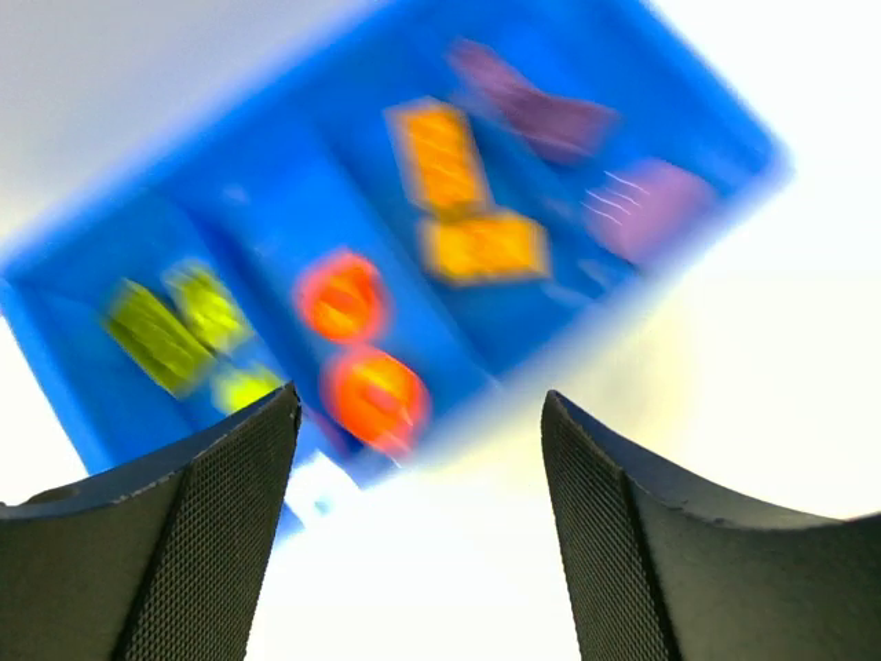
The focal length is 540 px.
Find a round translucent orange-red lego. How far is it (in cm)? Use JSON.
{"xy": [375, 395], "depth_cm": 29.8}
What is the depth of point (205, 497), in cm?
9.2
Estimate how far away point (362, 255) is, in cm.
33.3
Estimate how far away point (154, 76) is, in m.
0.30
